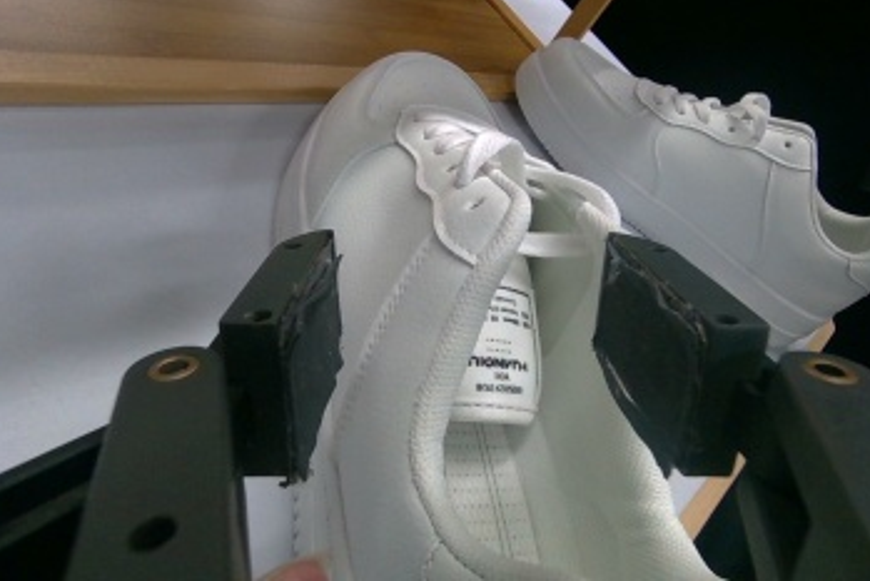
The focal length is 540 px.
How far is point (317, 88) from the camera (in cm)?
29.2
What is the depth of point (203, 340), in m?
0.19
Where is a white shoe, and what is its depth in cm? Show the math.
Position in the image: (706, 165)
Opposite edges: (567, 41), (857, 300)
Size in pixels = sqrt((857 - 567)**2 + (300 - 41)**2) = 389 px
True size ~ 25.3 cm
Distance from the camera = focal length * true size / size in pixels = 540 * 25.3 / 389 = 35.1 cm
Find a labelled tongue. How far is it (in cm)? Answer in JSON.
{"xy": [497, 400], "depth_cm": 16.9}
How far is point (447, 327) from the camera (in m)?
0.12
